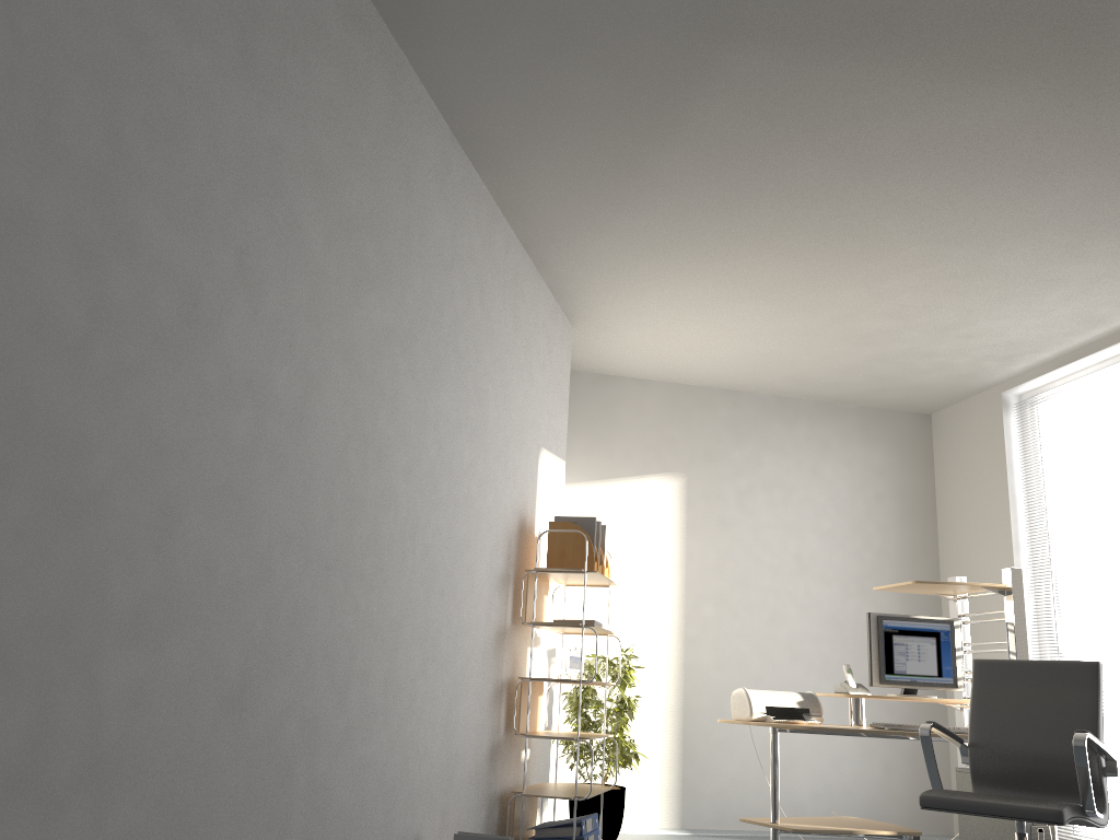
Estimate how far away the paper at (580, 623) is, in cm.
486.8
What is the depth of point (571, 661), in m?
4.68
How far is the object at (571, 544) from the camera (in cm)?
481.9
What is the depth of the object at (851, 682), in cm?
499.7
